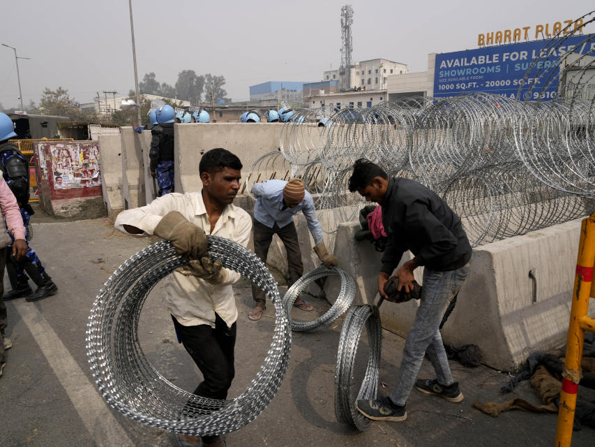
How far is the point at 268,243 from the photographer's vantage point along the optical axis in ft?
19.0

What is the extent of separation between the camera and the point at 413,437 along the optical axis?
3281 mm

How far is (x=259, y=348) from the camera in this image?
15.3 ft

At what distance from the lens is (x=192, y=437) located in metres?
2.85

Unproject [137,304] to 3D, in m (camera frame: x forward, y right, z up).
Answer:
(2.91, -1.14, -0.58)

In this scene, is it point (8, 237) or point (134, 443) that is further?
point (8, 237)

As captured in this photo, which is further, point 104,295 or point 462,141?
point 462,141

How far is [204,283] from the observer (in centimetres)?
266

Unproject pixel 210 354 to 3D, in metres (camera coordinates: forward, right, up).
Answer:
(2.62, -0.56, -0.84)

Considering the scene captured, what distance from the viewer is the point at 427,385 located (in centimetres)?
384

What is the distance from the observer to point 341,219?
286 inches

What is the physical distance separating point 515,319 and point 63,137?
72.3 feet

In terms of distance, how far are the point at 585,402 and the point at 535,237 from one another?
68.7 inches

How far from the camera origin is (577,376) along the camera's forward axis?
229 cm

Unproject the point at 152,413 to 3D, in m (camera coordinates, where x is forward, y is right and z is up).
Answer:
(2.60, -0.93, -1.21)

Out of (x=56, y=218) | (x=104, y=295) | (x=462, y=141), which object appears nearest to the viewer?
(x=104, y=295)

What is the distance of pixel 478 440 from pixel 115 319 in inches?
114

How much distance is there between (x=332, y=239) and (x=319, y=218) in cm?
64

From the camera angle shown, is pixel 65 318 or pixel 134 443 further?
pixel 65 318

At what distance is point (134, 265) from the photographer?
258cm

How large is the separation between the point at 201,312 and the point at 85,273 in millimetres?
5343

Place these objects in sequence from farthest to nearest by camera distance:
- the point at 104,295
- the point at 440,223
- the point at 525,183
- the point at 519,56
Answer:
the point at 519,56, the point at 525,183, the point at 440,223, the point at 104,295

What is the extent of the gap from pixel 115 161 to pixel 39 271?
664cm
